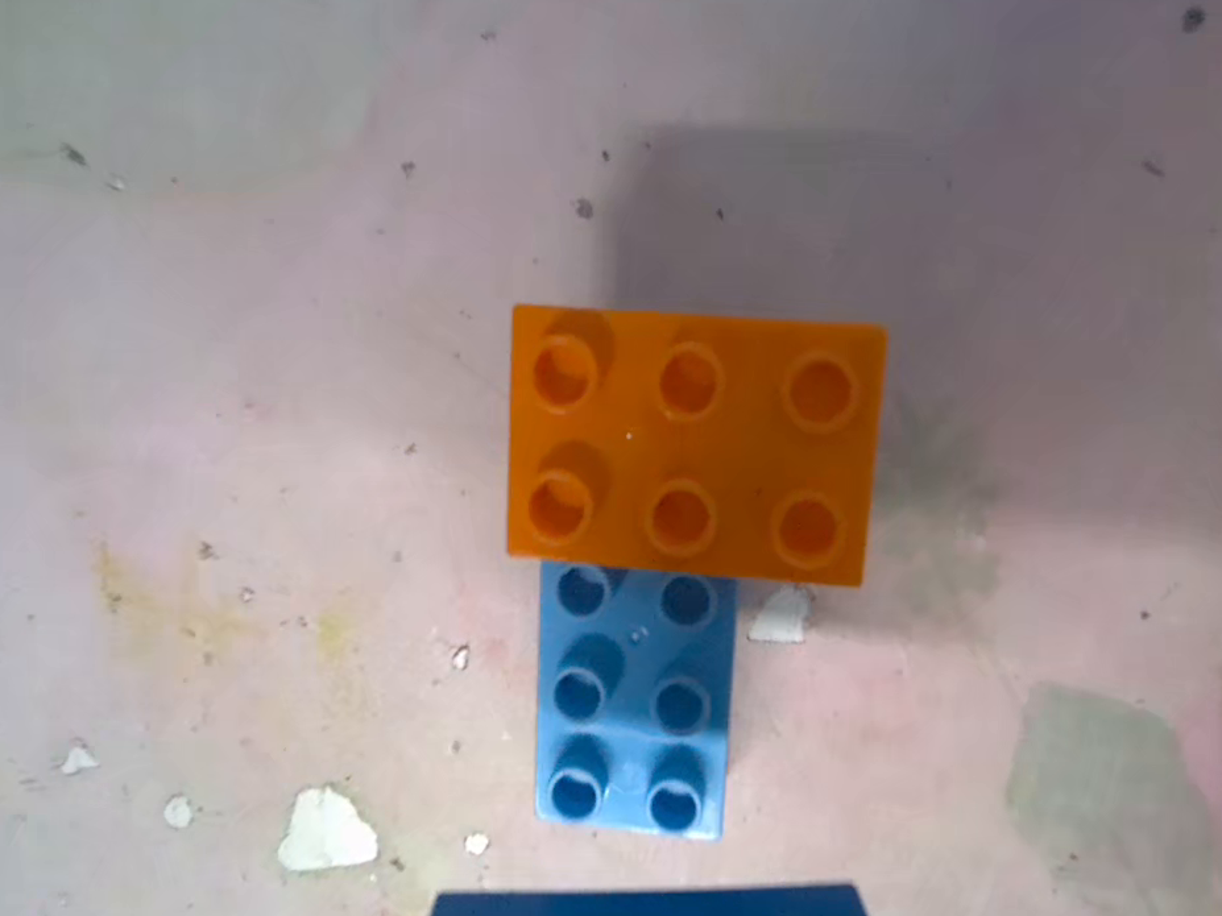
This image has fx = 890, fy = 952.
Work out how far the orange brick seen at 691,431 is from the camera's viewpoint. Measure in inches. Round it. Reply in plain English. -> The distance between the lens and the orange brick seen at 691,431 is 5 in.
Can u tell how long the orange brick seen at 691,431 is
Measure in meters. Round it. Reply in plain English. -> In the real world, the longest dimension of the orange brick seen at 691,431 is about 0.05 m.
